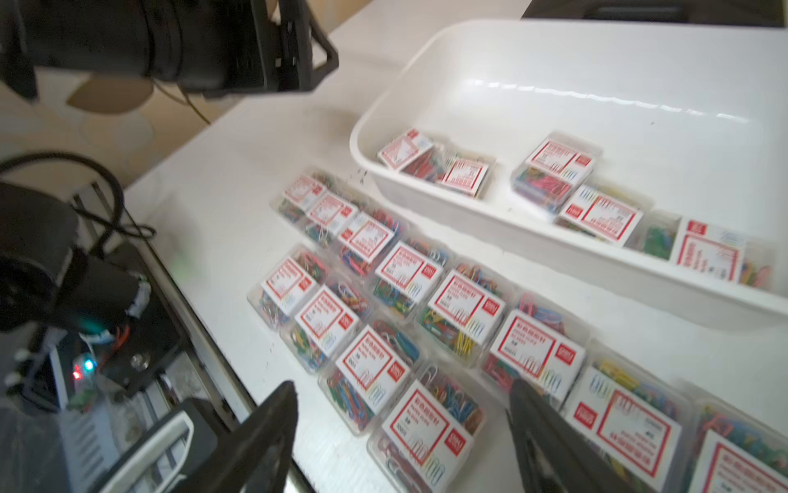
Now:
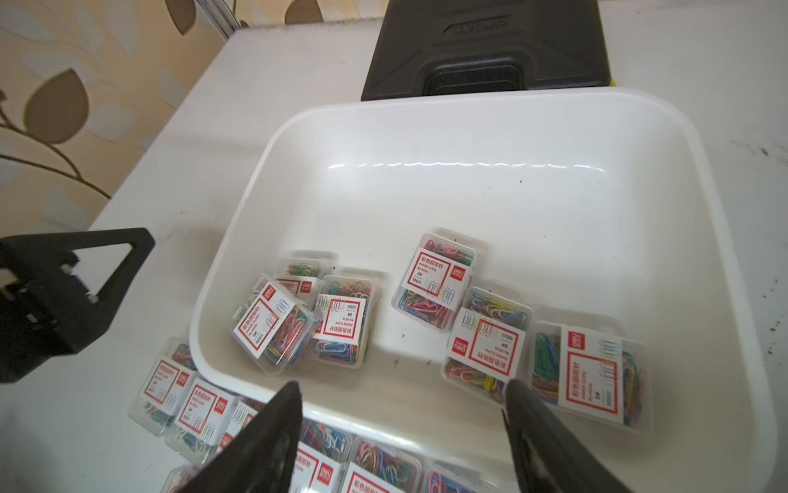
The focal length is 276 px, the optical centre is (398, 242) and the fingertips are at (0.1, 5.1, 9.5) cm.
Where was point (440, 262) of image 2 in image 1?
[567, 150]
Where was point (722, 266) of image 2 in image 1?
out of view
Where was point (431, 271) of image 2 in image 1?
[556, 155]
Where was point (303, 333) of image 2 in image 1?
[430, 172]
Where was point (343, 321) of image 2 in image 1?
[465, 175]
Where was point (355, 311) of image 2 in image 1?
[477, 171]
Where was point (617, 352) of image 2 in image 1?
[741, 243]
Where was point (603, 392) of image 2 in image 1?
[718, 268]
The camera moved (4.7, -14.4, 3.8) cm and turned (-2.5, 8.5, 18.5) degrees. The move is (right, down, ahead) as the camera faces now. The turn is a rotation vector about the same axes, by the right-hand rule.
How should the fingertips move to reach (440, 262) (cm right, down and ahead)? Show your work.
Match in image 1: (567, 150)
Lens distortion: small
Without the rotation = (567, 150) rotated by (2.5, -8.5, -18.5) degrees = (481, 103)
Shift in y = 103 - 262 = -159 px
Pixels from centre = 103 - 242 = -139 px
Depth = (focal length * move down - pixels from centre * move ahead) / shift = (276 * (-14.4) - (-139) * 3.8) / (-159) = (-3974.4 - (-528.2)) / (-159) = -3446.2 / (-159) = 21.7 cm
Right of the camera = (x - centre x) * depth / focal length = (440 - 398) * 21.7 / 276 = 3.3 cm
Down from the camera = (y - centre y) * depth / focal length = (262 - 242) * 21.7 / 276 = 1.6 cm
From the fingertips = (right, down, depth) - fingertips = (3.3, 1.6, 21.7) - (0.1, 5.1, 9.5) = (3.2, -3.5, 12.2) cm
Would the fingertips close on that exact spot? no
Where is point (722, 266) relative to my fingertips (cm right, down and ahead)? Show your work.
Match in image 1: out of view, so can't triangulate
Estimated depth ≈ 14.7 cm
Right of the camera = (x - centre x) * depth / focal length = (722 - 398) * 14.7 / 276 = 17.3 cm
Down from the camera = (y - centre y) * depth / focal length = (266 - 242) * 14.7 / 276 = 1.3 cm
From the fingertips = (right, down, depth) - fingertips = (17.3, 1.3, 14.7) - (0.1, 5.1, 9.5) = (17.2, -3.8, 5.2) cm
Would the fingertips close on that exact spot? no
